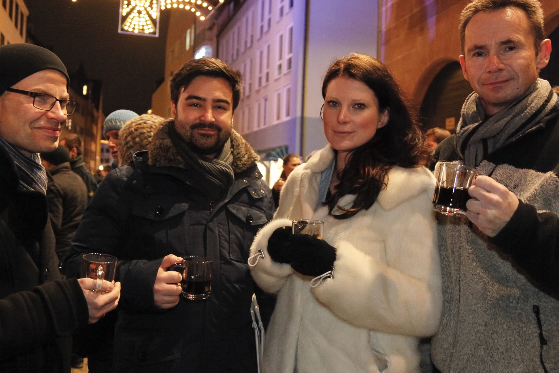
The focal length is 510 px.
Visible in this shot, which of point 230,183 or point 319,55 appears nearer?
point 230,183

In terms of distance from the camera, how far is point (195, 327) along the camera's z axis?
8.14 ft

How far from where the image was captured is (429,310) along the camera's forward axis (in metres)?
2.11

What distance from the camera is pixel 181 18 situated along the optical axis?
122 ft

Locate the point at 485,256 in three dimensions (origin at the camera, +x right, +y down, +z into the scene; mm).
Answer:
(839, 284, 2148)

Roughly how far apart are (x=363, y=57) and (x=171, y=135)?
1.08m

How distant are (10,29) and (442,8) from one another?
2723 cm

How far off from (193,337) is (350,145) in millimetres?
1189

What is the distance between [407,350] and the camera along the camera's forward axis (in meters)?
2.19

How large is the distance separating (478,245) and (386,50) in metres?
9.14

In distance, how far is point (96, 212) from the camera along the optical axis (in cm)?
256

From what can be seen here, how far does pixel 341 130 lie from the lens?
2.49 metres

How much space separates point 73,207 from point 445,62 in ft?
21.3

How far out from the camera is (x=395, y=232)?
221cm

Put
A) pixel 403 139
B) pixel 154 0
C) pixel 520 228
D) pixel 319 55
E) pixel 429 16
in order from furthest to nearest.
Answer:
pixel 319 55, pixel 154 0, pixel 429 16, pixel 403 139, pixel 520 228

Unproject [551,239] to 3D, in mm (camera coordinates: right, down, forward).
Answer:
(910, 174, 1764)

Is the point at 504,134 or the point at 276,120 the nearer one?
the point at 504,134

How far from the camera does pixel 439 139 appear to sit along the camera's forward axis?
6.46 metres

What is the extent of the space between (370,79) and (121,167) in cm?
136

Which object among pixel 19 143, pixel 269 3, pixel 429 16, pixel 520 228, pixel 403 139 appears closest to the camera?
pixel 520 228

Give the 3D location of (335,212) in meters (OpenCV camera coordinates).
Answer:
(0.26, 0.12, 2.45)

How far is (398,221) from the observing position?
2227mm

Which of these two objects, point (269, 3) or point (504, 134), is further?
point (269, 3)
